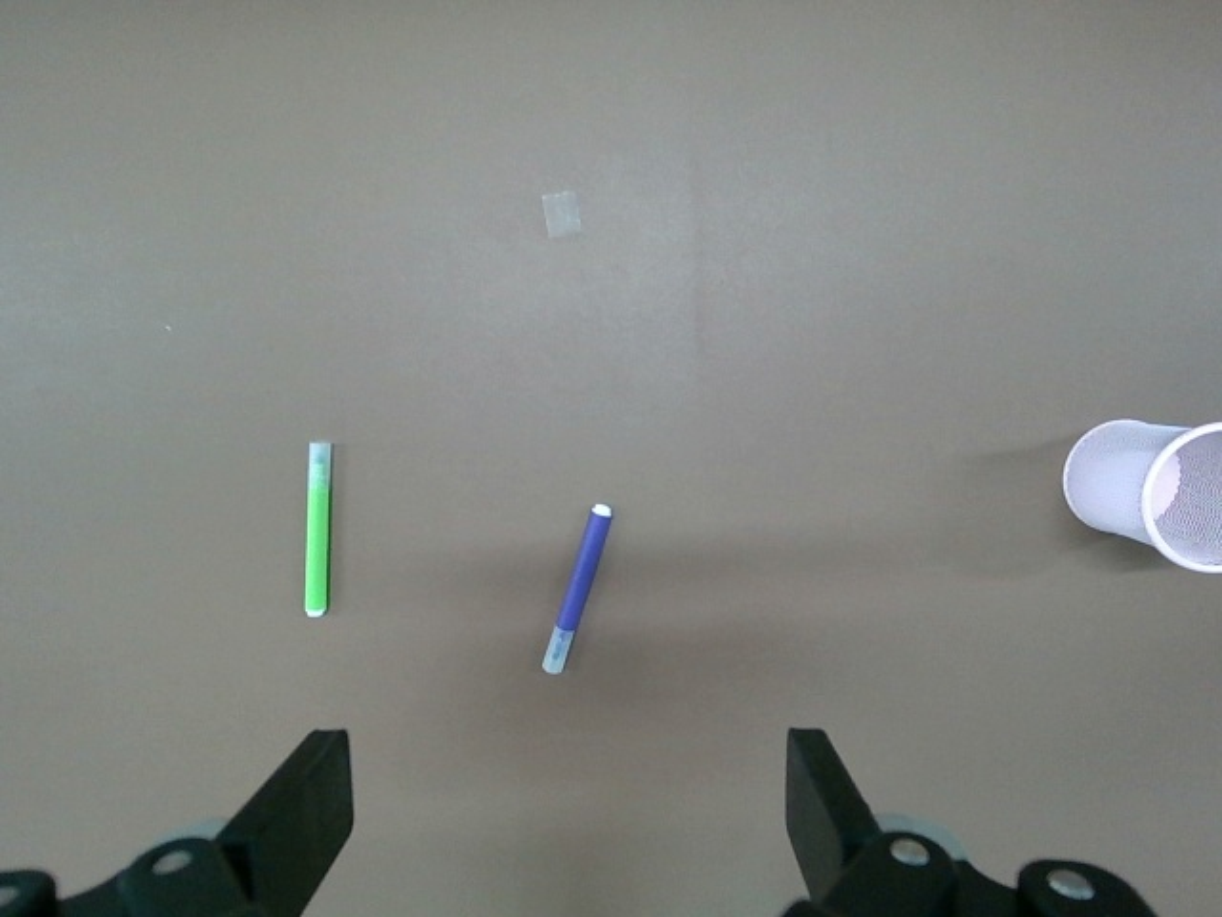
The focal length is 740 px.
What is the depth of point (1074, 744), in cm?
55.2
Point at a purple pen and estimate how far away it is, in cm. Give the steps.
Position in the image: (579, 593)
Opposite edges: (552, 673), (604, 505)
Span in pixels = √((604 - 552)² + (673 - 505)²) = 176 px
Physical span ≈ 13.4 cm
Distance from the camera = focal length · physical span / span in pixels = 740 · 13.4 / 176 = 56.3 cm
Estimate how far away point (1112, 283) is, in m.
0.510
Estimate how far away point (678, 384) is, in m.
0.534
